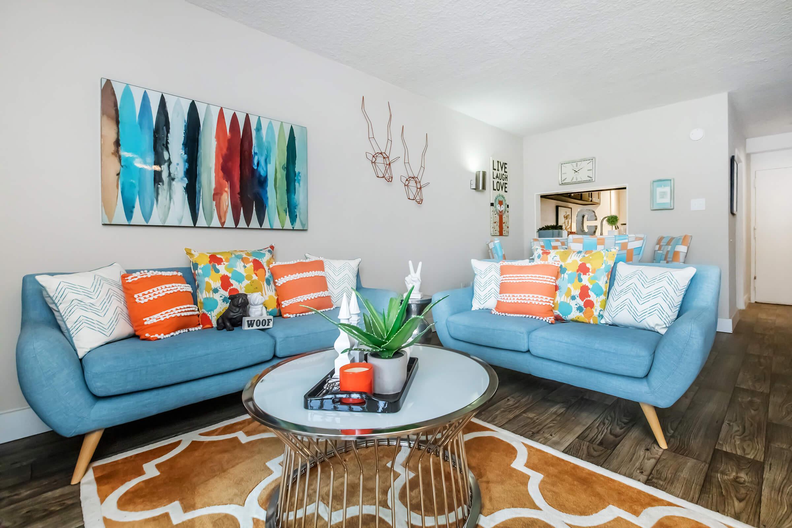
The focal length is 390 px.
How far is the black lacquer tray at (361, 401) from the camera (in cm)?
118.1
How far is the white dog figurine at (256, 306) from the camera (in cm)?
232.2
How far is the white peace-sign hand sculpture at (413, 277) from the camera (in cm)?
295.5
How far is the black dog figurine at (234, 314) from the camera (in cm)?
222.9
